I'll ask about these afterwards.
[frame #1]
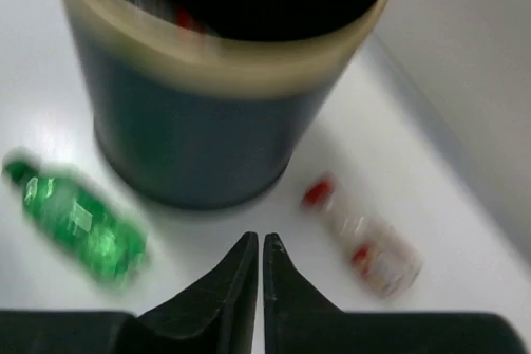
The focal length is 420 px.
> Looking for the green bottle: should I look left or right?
left
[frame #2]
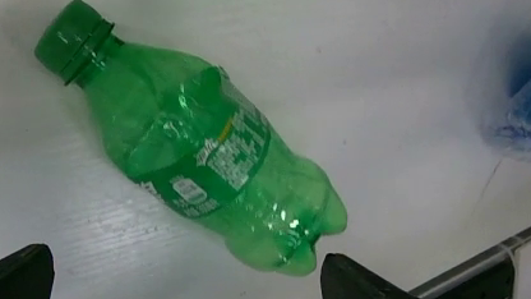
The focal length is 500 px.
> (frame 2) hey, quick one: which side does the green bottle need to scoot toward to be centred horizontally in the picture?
right
